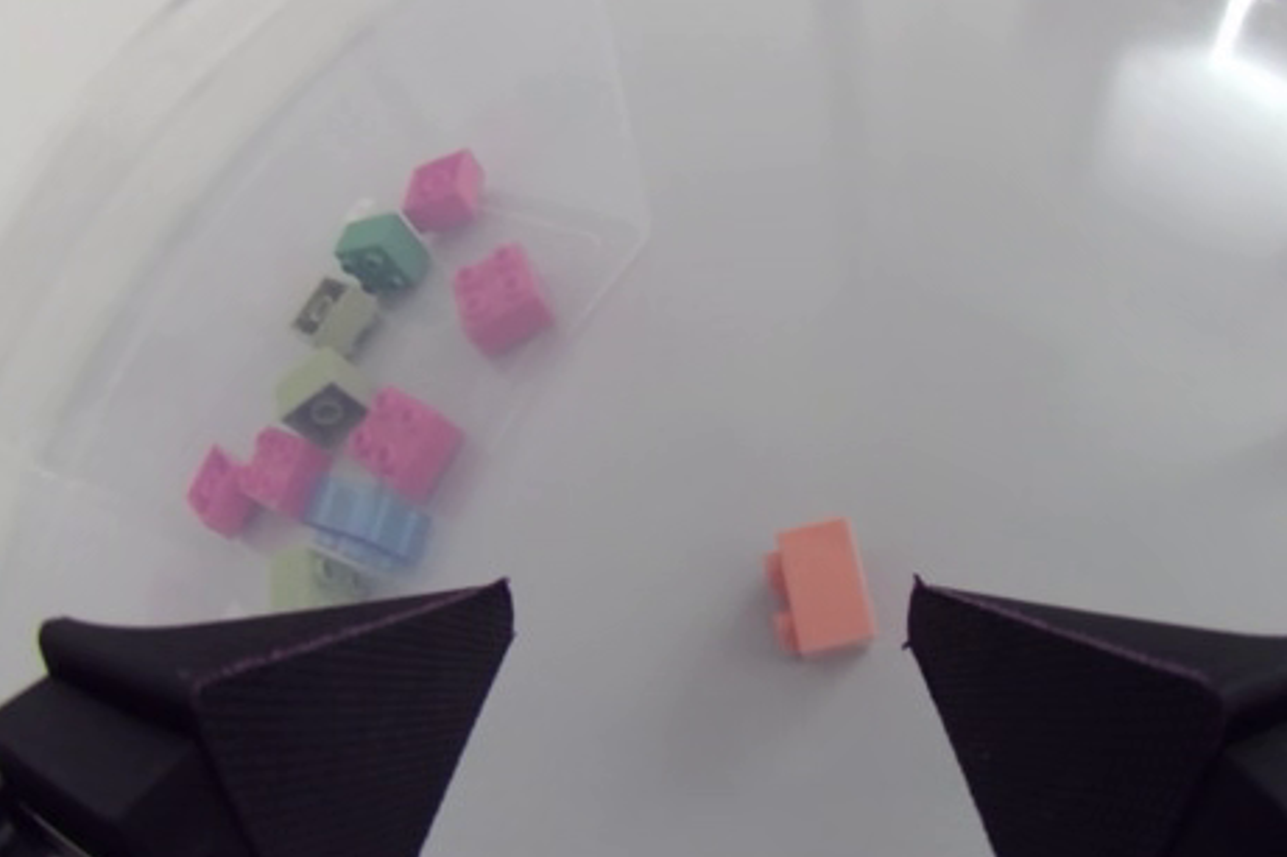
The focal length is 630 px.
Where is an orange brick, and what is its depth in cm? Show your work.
Location: (819, 587)
Edge pixels: (806, 525), (830, 654)
Apparent size = sqrt((830 - 806)**2 + (654 - 525)**2) = 131 px
Actual size ~ 3.3 cm
Distance = focal length * actual size / apparent size = 630 * 3.3 / 131 = 15.9 cm
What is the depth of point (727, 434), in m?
0.204
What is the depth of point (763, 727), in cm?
16.5
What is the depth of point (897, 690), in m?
0.162
